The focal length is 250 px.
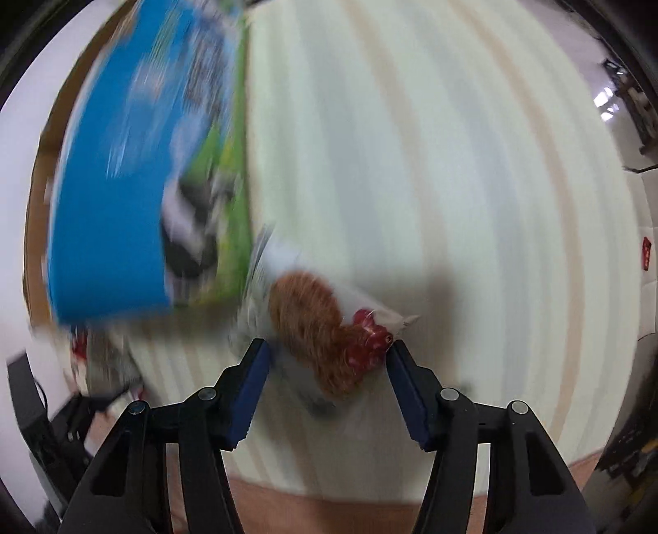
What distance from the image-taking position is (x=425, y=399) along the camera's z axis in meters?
0.071

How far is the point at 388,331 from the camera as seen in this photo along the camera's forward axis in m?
0.115

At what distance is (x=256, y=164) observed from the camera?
0.446 feet

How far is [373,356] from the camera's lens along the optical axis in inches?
4.46

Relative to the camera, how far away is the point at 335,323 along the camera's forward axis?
4.77 inches

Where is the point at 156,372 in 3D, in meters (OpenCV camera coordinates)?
(-0.154, 0.089, 0.174)

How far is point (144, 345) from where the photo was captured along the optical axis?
0.578 ft

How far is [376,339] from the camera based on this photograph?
113mm

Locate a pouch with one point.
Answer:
(325, 332)

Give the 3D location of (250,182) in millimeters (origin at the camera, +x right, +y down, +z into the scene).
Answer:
(-47, -52, 138)

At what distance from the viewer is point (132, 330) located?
0.179 metres
